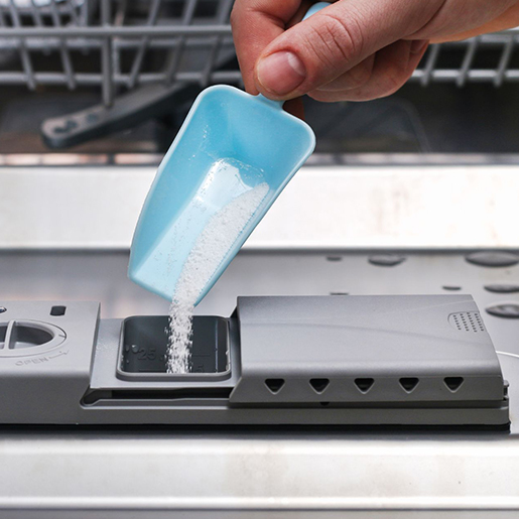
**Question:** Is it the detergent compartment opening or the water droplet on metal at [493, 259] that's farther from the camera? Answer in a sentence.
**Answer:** Of the detergent compartment opening and the water droplet on metal at [493, 259], the more remote from the camera is the water droplet on metal.

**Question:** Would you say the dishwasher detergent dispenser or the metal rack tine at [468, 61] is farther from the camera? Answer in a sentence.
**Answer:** Ranking the dishwasher detergent dispenser and the metal rack tine at [468, 61] by depth, the farther comes out as the metal rack tine.

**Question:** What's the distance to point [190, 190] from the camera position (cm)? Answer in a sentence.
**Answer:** Point [190, 190] appears at a camera distance of 48.9 cm.

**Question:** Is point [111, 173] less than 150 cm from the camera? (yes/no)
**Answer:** Yes

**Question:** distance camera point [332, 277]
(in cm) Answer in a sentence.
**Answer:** The range from the camera to point [332, 277] is 55.5 cm.

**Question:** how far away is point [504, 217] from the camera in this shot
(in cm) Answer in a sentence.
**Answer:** From the viewpoint of this photo, point [504, 217] is 58.4 cm away.

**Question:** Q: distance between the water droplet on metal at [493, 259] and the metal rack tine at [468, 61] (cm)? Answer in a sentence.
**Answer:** The real-world distance between the water droplet on metal at [493, 259] and the metal rack tine at [468, 61] is approximately 12.4 cm.

